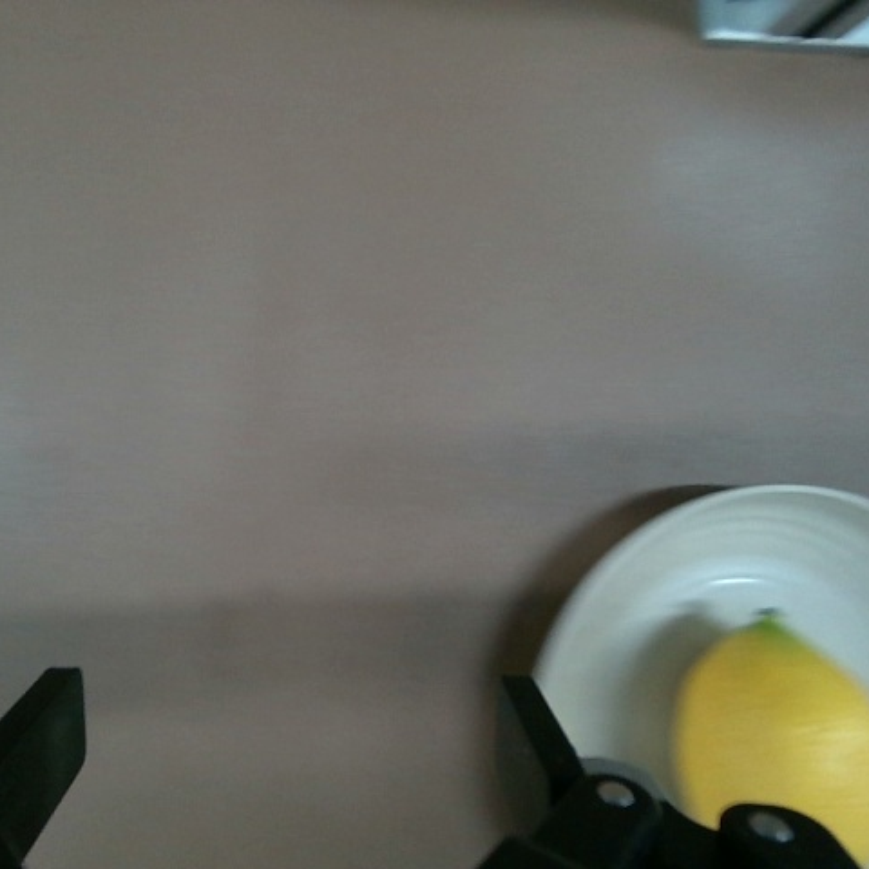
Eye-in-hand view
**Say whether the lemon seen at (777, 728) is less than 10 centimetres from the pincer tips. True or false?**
False.

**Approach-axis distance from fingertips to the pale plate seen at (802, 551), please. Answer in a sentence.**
Ignoring sideways offset, the pale plate seen at (802, 551) is ahead of the fingertips along the approach axis by 0.113 metres.

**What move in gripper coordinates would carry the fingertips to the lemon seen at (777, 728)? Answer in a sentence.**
In the end effector's frame, the offset from the fingertips to the lemon seen at (777, 728) is 0.160 metres to the right, 0.041 metres down and 0.068 metres forward.

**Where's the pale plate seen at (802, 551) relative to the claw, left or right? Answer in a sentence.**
To reach the pale plate seen at (802, 551), the hand has to go right.

